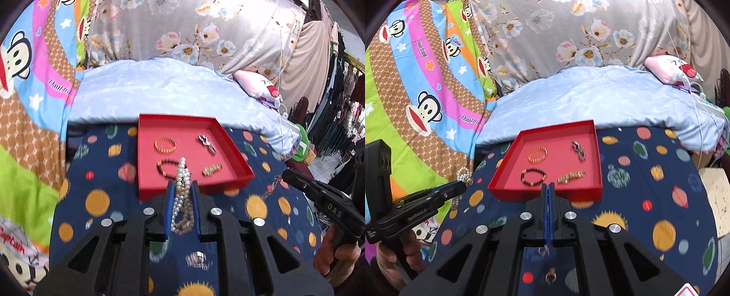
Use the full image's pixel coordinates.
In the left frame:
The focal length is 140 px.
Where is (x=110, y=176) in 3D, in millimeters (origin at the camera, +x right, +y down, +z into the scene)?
(-152, 61, 267)

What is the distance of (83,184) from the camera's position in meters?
0.233

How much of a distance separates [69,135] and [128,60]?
794mm

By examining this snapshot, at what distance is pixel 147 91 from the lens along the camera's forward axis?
532 mm

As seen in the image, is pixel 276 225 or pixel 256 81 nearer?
pixel 276 225

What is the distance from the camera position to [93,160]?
0.287m

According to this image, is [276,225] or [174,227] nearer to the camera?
[174,227]

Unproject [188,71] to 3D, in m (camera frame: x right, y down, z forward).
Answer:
(0.046, -0.572, 0.935)

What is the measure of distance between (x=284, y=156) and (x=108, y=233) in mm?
794

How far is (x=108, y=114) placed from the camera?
36.6 centimetres

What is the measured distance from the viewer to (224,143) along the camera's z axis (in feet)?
1.301

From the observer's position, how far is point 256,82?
2.969 ft

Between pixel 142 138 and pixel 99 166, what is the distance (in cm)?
14.0

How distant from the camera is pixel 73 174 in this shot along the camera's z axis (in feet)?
0.790

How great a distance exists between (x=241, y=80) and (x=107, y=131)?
1089mm

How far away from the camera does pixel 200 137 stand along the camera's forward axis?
408 mm

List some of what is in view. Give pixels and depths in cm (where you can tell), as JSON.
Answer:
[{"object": "pale blue quilt", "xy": [171, 91], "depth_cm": 58.9}, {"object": "white pearl strand", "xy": [181, 168]}, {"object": "dark bead bracelet", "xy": [167, 167]}, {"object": "gold bangle", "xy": [165, 144]}, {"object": "thin chain", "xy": [273, 187]}]

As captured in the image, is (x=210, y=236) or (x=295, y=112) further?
(x=295, y=112)
